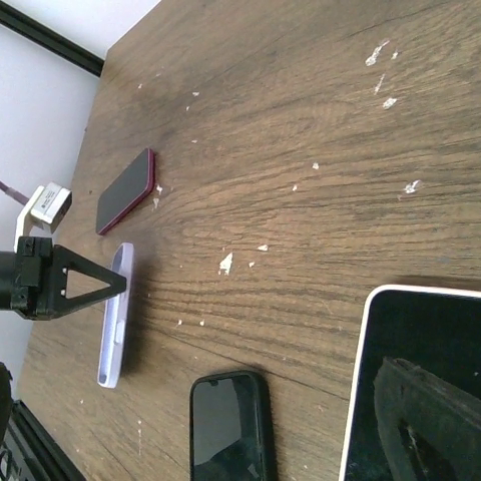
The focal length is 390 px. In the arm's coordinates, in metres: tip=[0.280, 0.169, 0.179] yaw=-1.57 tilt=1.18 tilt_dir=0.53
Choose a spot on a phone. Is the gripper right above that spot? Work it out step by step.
Phone: pixel (231, 426)
Spot straight below the gripper: (459, 413)
Error right in the picture ≈ -0.144 m
Error up in the picture ≈ -0.002 m
Picture right, in the arm's axes = (cos(yaw), sin(yaw)) = (cos(-1.57), sin(-1.57)) = (0.001, -1.000)
Picture up, in the arm's axes = (-sin(yaw), cos(yaw)) = (1.000, 0.001)
Move = error right × picture right + error up × picture up = -0.144 × (0.001, -1.000) + (-0.002) × (1.000, 0.001) = (-0.002, 0.144) m
New position = tip + move = (0.280, 0.169) + (-0.002, 0.144) = (0.278, 0.313) m
Length of the move = √((-0.002)² + 0.144²) = 0.144 m
Lined up (within 0.02 m)? 0.144 ≥ 0.02, so no
